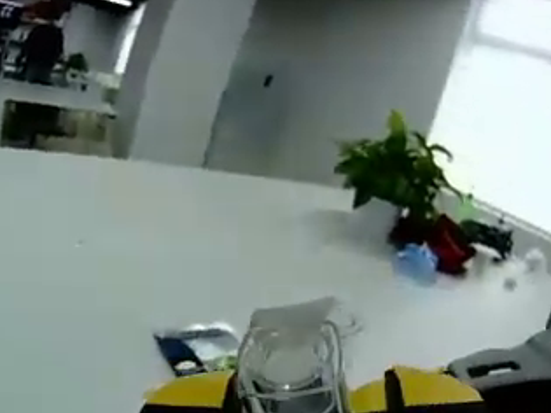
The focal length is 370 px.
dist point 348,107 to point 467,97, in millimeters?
Roughly 928 millimeters.
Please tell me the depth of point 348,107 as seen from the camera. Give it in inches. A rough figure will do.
Roughly 109 inches.
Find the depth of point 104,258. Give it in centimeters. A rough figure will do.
Roughly 52 centimeters.
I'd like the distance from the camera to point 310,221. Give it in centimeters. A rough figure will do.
Roughly 108 centimeters.
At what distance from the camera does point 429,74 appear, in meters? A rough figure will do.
Roughly 2.34 meters.
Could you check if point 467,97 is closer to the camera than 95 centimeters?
No.
